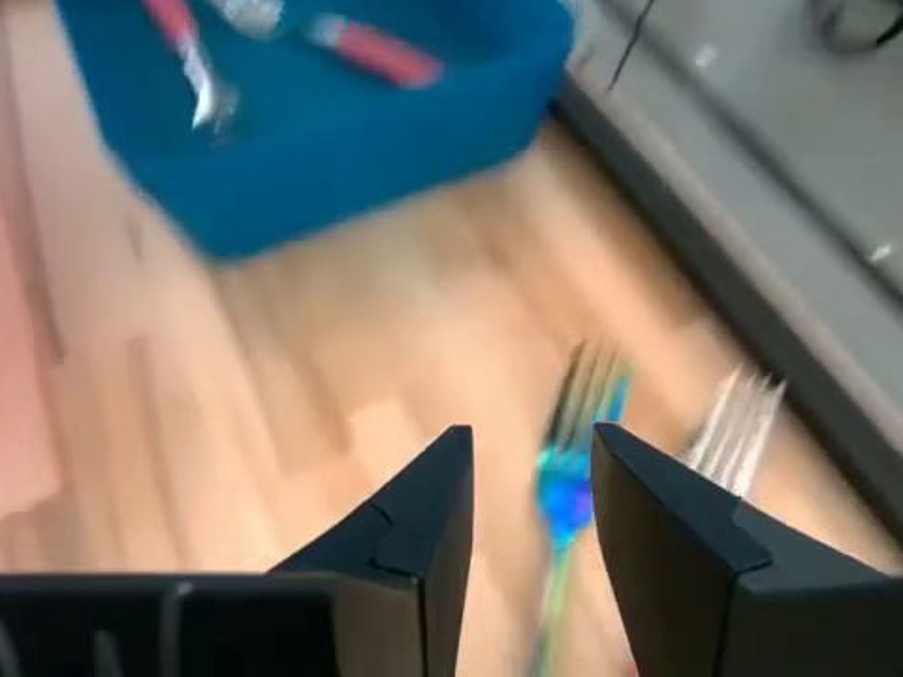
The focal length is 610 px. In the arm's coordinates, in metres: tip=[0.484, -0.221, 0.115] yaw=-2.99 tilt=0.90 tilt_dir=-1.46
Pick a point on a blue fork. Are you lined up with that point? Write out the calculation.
Blue fork: at (591, 395)
Going straight down, the gripper lands at: (493, 567)
Error right in the image ≈ 0.038 m
Error up in the image ≈ 0.064 m
Image right, in the arm's axes = (cos(yaw), sin(yaw)) = (cos(-2.99), sin(-2.99)) = (-0.989, -0.151)
Image up, in the arm's axes = (-sin(yaw), cos(yaw)) = (0.151, -0.989)
Move = error right × image right + error up × image up = 0.038 × (-0.989, -0.151) + 0.064 × (0.151, -0.989) = (-0.028, -0.069) m
Target = tip + move = (0.484, -0.221) + (-0.028, -0.069) = (0.456, -0.290) m
Distance to move = √((-0.028)² + (-0.069)²) = 0.074 m
Lined up (within 0.02 m)? 0.074 ≥ 0.02, so no
